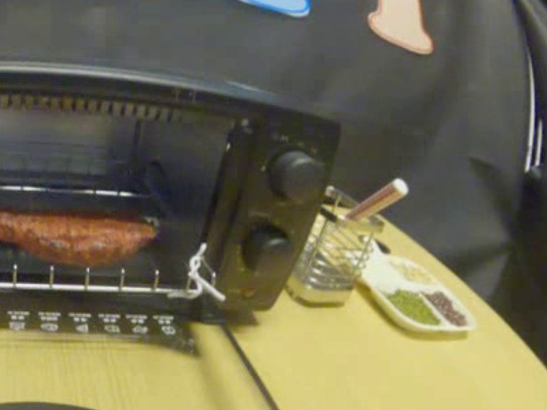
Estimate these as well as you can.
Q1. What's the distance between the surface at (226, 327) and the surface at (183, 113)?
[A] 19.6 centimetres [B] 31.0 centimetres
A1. A

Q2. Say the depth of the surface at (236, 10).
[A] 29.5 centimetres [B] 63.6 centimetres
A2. B

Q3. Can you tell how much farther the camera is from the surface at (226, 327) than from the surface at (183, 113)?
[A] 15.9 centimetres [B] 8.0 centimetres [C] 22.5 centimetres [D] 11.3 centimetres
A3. B

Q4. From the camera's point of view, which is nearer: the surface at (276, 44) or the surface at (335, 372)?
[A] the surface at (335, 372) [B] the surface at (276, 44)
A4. A

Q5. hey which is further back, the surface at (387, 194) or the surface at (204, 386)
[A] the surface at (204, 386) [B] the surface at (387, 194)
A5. B

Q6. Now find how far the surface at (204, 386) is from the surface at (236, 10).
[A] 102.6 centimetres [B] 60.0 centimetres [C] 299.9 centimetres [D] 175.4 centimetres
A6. B

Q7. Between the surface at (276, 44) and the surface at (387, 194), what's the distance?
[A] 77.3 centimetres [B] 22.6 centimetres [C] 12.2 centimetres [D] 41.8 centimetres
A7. D

